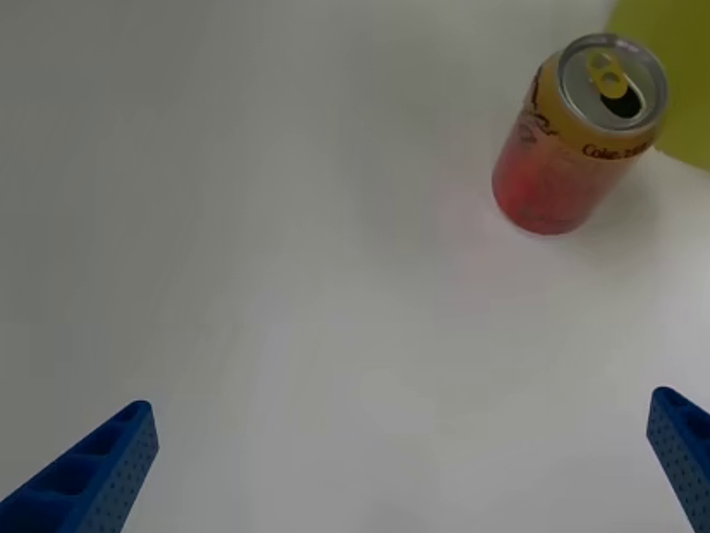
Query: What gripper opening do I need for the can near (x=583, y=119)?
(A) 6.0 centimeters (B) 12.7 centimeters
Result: A
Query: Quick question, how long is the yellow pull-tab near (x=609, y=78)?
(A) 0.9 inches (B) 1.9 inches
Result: A
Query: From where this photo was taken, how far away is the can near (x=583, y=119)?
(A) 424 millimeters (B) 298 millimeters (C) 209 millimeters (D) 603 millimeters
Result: B
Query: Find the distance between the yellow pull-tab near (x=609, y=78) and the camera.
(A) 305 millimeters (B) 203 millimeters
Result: A
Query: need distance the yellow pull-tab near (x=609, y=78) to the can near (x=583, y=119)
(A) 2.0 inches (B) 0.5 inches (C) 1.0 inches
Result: C
